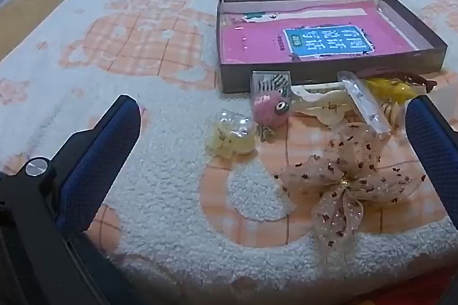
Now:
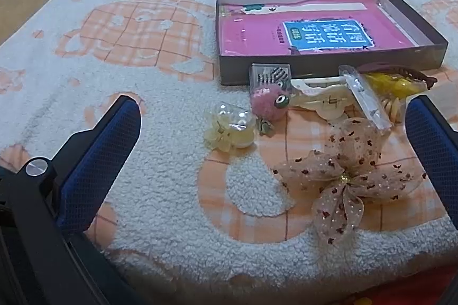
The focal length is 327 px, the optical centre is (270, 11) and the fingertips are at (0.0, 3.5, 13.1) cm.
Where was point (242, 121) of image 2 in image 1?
[243, 128]
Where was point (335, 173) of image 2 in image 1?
[334, 177]
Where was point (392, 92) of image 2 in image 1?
[392, 96]
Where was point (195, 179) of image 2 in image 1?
[198, 186]
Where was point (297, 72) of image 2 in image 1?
[297, 79]
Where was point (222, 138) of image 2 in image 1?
[224, 145]
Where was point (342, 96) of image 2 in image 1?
[342, 102]
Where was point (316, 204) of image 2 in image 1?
[316, 208]
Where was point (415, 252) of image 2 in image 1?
[415, 254]
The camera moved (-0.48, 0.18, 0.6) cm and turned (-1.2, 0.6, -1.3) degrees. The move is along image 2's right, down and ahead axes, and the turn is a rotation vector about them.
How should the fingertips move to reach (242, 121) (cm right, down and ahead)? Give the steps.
In image 1: (243, 128)
Lens distortion: small
Corrected for the turn = (243, 128) rotated by (1.2, -0.6, 1.3) degrees = (237, 120)
Disparity in x = 237 - 242 = -5 px, too small to triangulate
Depth: about 27.5 cm
Right of the camera: about -2.5 cm
Down from the camera: about 9.7 cm
Offset = (right, down, depth) - fingertips = (-2.5, 9.7, 27.5) - (0.0, 3.5, 13.1) = (-2.5, 6.2, 14.4) cm
Would the fingertips close on that exact spot? no
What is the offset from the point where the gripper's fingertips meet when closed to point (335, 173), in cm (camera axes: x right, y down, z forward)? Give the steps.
In image 1: (334, 177)
Lens distortion: too large to triangulate
Depth: about 22.5 cm
Right of the camera: about 5.0 cm
Down from the camera: about 12.4 cm
Offset = (right, down, depth) - fingertips = (5.0, 12.4, 22.5) - (0.0, 3.5, 13.1) = (5.0, 8.9, 9.4) cm
Would the fingertips close on that exact spot? no
